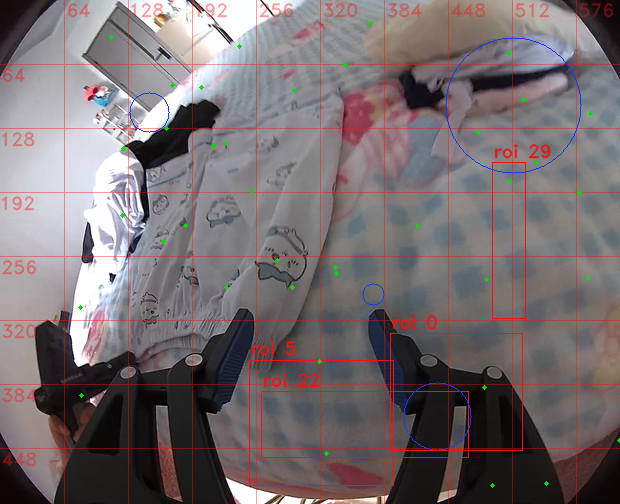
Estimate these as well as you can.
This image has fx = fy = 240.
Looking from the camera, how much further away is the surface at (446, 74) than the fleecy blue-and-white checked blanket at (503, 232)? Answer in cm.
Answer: 4.8
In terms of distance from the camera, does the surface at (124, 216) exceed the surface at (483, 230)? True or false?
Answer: true
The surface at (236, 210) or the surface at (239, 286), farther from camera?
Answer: surface at (236, 210)
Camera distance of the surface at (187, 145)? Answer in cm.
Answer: 35.7
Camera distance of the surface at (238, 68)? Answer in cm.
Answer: 55.7
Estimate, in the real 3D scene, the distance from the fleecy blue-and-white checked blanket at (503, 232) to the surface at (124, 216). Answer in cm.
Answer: 50.8
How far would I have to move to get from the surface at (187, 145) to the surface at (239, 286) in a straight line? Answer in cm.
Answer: 35.1
